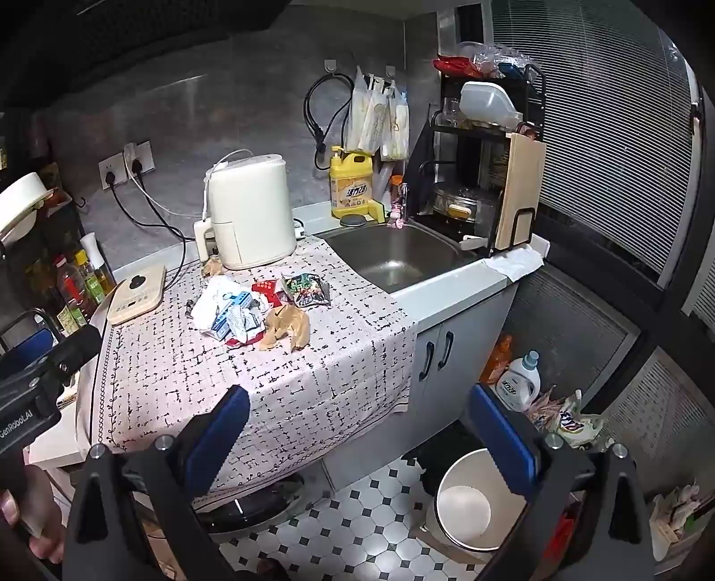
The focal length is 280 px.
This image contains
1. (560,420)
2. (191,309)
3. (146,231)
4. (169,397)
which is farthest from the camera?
(560,420)

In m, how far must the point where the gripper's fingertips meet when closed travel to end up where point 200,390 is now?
0.36

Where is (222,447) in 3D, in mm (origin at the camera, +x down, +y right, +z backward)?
(52, -50, -83)

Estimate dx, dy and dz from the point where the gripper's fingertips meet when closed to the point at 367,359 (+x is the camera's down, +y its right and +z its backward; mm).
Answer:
(55, 15, -340)

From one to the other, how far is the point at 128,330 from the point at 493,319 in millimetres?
964

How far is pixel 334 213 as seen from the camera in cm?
89.5

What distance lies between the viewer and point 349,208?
878mm

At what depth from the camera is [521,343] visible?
91.3 centimetres

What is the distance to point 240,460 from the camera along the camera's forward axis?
0.44m

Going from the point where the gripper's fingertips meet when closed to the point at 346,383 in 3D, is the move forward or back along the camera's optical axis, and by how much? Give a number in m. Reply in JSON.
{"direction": "forward", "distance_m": 0.342}

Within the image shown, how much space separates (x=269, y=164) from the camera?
1.738 ft

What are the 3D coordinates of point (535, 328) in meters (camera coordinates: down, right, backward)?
(0.081, 0.644, -0.845)

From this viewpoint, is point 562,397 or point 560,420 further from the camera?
point 562,397

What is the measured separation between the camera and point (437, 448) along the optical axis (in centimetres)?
112.4

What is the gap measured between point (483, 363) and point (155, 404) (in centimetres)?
97.4

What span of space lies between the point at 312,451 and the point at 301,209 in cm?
72.9

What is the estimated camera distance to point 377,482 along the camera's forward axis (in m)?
1.05

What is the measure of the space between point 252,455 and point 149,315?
40.8 cm

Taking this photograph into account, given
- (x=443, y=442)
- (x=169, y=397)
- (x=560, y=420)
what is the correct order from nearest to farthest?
1. (x=169, y=397)
2. (x=560, y=420)
3. (x=443, y=442)

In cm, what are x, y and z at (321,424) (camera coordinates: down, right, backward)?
(23.2, -7.0, -50.2)

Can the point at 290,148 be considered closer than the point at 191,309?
No

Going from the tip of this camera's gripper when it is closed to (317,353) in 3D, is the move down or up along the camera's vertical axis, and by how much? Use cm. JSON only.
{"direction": "down", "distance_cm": 4.0}

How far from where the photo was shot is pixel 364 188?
33.95 inches

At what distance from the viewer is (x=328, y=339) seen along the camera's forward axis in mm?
465

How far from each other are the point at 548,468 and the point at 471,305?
56.3 cm

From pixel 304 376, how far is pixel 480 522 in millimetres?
626
